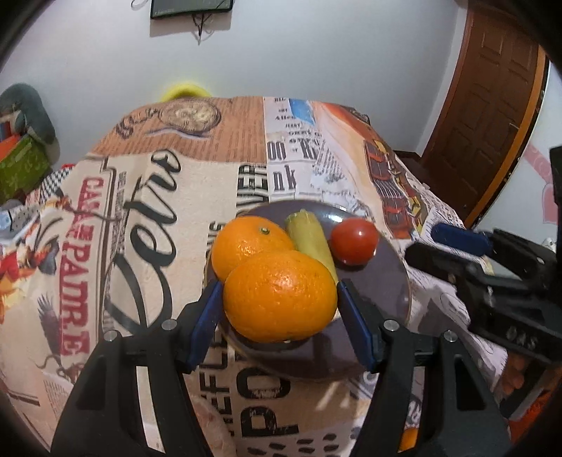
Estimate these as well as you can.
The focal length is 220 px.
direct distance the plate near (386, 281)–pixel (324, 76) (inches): 52.2
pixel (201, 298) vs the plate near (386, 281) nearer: pixel (201, 298)
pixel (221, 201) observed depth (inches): 10.1
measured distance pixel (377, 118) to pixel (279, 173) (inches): 61.4
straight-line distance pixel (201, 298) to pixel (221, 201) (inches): 7.0
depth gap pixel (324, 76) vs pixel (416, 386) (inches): 37.6
